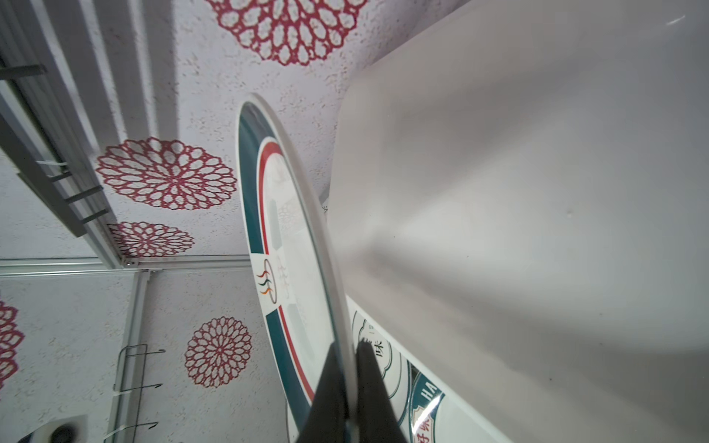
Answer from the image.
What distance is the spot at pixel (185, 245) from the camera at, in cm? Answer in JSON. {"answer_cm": 69.5}
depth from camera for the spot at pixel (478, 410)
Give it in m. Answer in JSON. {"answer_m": 0.150}
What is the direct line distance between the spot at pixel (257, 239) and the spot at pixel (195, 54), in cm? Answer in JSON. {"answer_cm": 23.9}
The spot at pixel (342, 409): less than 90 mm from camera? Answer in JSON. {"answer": true}
